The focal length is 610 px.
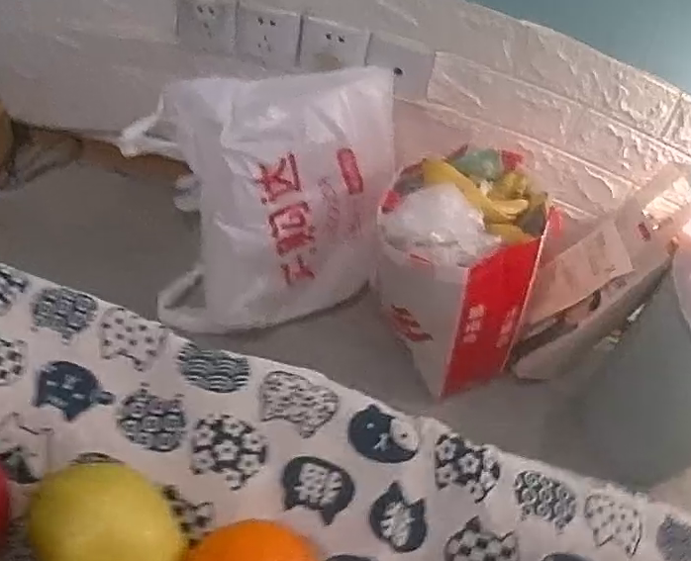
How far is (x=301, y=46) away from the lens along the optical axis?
753 mm

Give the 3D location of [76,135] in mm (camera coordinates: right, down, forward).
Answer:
(-450, -271, 971)

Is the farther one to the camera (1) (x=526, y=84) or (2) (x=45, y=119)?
(2) (x=45, y=119)

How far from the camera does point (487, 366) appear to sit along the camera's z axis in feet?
2.500

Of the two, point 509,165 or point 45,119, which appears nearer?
point 509,165

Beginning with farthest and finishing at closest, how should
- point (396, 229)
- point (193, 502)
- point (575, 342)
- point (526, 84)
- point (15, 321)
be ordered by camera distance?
point (575, 342) > point (526, 84) > point (396, 229) > point (15, 321) > point (193, 502)

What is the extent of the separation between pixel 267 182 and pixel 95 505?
50.9cm

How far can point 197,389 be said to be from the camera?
1.041ft

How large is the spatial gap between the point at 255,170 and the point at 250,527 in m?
0.498

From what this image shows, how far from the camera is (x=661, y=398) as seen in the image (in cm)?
65.2

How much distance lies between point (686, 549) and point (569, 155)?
54.6cm

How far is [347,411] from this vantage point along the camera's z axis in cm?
32.6

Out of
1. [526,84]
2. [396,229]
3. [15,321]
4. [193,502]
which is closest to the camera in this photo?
[193,502]

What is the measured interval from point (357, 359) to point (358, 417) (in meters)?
0.478

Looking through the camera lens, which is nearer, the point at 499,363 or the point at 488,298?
the point at 488,298

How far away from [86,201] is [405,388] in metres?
0.575

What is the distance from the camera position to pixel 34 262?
0.833m

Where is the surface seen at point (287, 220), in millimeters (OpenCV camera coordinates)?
(-67, -72, 723)

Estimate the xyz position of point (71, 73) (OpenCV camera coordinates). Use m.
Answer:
(-0.415, -0.351, 0.872)

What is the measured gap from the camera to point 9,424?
29.7cm

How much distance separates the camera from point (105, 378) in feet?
1.058

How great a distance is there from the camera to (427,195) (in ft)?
2.104

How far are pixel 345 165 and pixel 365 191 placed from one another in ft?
0.142
